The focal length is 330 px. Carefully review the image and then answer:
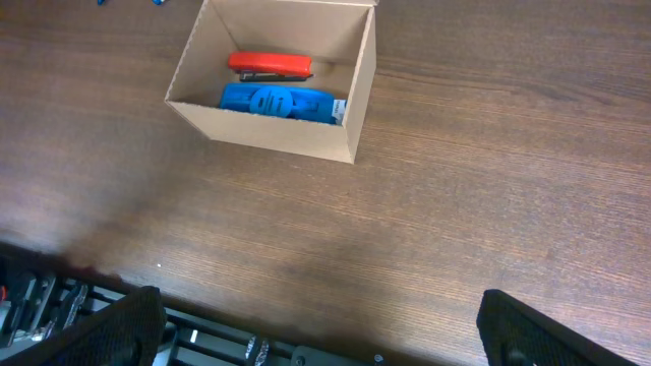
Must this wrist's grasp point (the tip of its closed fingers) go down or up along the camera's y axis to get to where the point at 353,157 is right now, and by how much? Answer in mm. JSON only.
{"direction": "up", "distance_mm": 64}

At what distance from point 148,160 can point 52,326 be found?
0.218 meters

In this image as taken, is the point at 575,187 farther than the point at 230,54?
No

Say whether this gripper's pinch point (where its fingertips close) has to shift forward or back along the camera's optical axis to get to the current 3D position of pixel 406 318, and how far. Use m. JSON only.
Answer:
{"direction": "forward", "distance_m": 0.243}

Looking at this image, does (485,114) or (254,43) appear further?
(254,43)

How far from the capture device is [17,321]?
0.368m

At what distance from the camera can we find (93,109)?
1.579 feet

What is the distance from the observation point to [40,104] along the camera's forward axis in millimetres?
501

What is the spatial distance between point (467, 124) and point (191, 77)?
0.315 metres

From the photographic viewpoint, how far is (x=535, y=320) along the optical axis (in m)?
0.072

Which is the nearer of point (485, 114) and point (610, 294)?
point (610, 294)

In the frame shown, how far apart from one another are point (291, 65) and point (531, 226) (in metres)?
0.323

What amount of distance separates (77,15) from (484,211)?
68.2 centimetres

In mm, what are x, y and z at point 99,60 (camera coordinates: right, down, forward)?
(-346, -188, 506)

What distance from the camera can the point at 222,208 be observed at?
1.326 feet

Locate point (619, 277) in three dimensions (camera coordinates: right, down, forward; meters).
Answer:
(0.288, 0.092, 0.317)

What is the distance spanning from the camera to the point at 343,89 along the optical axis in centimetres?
42.1

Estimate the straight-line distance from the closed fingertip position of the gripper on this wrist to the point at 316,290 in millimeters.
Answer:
279

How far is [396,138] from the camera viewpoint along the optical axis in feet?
1.285

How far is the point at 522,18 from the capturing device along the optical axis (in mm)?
407

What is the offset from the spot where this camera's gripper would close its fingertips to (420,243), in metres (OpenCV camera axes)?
(0.106, 0.032, 0.261)

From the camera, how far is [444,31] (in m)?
0.421

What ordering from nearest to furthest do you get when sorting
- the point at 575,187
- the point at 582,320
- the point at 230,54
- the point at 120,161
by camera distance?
the point at 582,320 < the point at 575,187 < the point at 230,54 < the point at 120,161

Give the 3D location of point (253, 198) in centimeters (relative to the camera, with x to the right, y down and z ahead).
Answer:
(-8.3, 2.1, 40.1)

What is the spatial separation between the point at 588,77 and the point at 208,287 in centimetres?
49.9

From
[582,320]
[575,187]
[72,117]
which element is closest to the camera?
[582,320]

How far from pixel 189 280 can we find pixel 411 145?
0.304 meters
